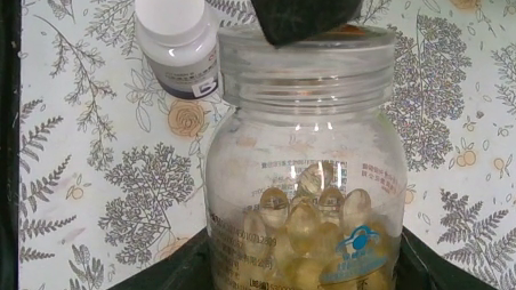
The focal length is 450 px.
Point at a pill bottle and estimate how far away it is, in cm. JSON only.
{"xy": [306, 171], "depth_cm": 9.1}
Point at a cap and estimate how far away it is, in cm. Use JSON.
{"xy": [169, 2], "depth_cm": 24.9}
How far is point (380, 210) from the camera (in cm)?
9.9
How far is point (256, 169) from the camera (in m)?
0.09
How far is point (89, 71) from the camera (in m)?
0.33
